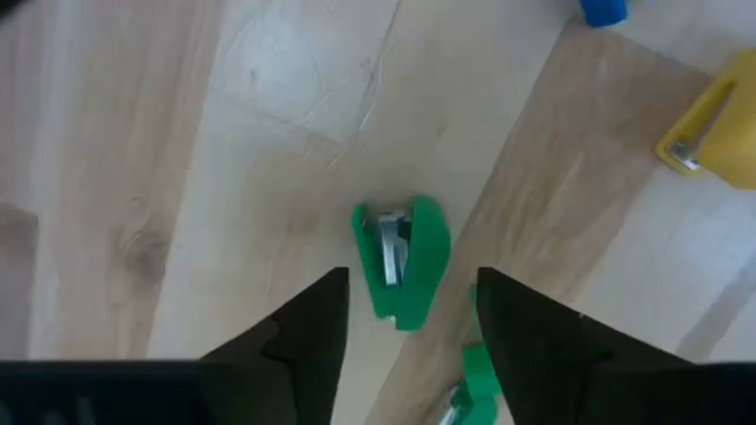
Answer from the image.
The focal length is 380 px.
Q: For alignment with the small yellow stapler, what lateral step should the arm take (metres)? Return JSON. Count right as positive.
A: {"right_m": 0.071}
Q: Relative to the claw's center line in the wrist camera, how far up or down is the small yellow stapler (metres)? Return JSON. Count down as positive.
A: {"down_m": -0.041}
